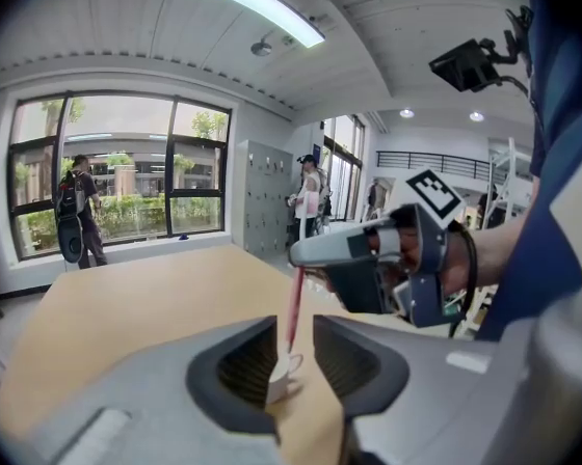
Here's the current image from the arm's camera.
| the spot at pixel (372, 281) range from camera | 14 cm |
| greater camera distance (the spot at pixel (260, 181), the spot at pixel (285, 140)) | the spot at pixel (285, 140) |
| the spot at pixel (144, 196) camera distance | 166 cm |
